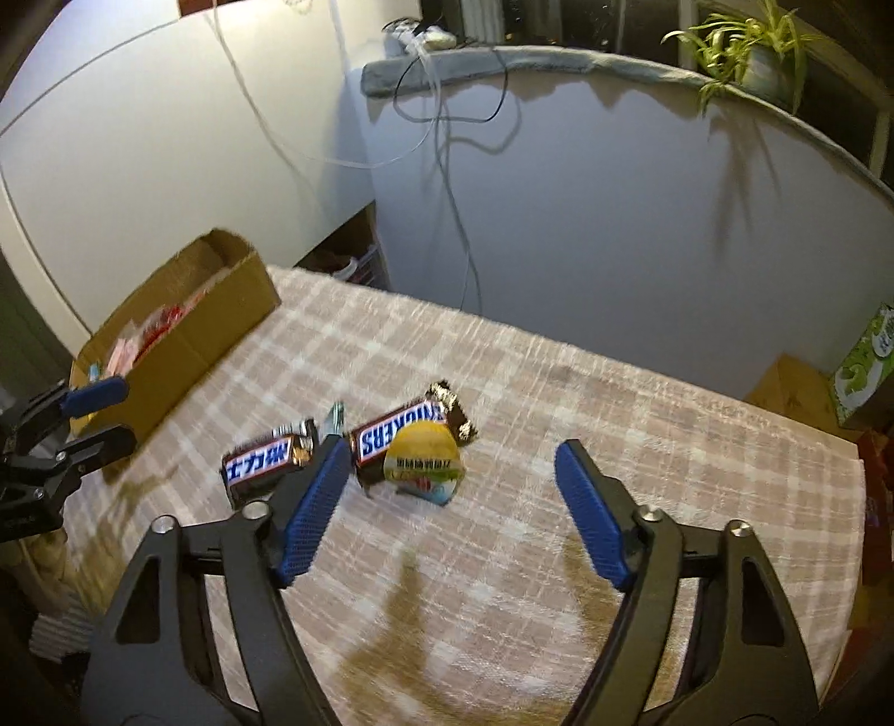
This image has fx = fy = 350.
**In the actual world, the yellow egg-shaped snack pack at pixel <423, 464> is how far from the box at pixel <240, 298> (inches)? Round it.**
Roughly 9 inches

**So how far away from us is the box at pixel <240, 298> in this picture (inches)? Round it.**
Roughly 11 inches

**Tell me if the yellow egg-shaped snack pack at pixel <423, 464> would slide into a 0.89 inches opening without touching the sides. (yes/no)**
No

**How far is the yellow egg-shaped snack pack at pixel <423, 464> from where the picture was taken (inches)? Round it.**
Roughly 7 inches

